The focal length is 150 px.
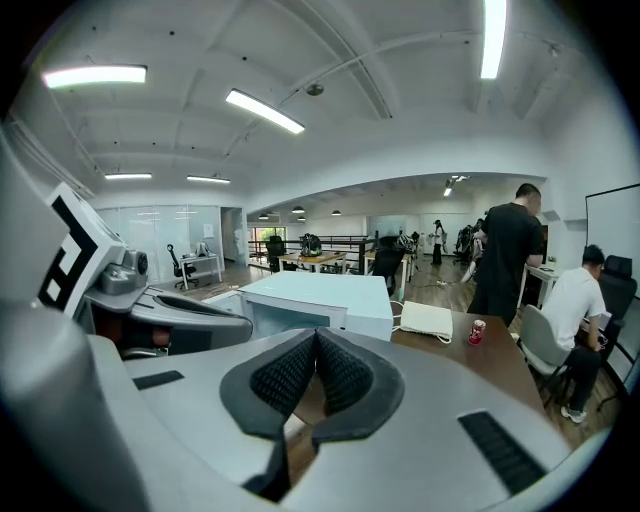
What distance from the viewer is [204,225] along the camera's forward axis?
4074 millimetres

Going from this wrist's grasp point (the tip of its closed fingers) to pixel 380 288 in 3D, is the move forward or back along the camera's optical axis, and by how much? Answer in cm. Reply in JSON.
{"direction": "forward", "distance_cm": 31.9}

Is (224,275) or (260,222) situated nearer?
(224,275)

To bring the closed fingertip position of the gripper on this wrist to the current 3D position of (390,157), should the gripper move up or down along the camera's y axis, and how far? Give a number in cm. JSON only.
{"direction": "up", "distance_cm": 178.8}

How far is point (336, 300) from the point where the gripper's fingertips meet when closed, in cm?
27.1

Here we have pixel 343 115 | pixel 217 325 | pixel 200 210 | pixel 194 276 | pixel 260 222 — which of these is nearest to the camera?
pixel 217 325

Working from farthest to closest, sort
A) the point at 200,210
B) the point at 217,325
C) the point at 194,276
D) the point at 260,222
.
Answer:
the point at 260,222 → the point at 200,210 → the point at 194,276 → the point at 217,325

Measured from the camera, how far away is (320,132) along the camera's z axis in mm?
2892

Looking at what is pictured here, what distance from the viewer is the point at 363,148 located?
8.248 ft

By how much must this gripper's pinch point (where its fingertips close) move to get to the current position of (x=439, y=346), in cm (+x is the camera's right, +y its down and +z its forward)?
(46.8, 29.8, 32.4)

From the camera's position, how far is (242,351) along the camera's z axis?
0.065 metres

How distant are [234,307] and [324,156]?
3528mm

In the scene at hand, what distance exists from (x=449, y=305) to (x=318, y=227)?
433.4cm

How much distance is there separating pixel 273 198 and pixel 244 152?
152.6cm

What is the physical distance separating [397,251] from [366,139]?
2.328 meters

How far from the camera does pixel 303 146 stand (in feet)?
10.655

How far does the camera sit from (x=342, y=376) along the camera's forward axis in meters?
0.072

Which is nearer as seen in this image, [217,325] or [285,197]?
[217,325]

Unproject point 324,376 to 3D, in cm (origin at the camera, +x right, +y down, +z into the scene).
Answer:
(0.4, 8.5, 8.9)

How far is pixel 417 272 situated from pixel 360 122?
385.9cm

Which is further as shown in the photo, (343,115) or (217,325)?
(343,115)

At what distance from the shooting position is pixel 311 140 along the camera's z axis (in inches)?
121.65

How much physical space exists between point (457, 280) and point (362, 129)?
3.951m

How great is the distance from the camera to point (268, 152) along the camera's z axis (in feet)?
11.726

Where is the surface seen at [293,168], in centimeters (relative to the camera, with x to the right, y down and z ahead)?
(-64.0, -221.9, 356.0)

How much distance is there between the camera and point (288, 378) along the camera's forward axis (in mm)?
70

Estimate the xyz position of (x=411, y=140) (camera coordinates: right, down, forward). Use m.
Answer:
(1.603, -1.967, 1.990)
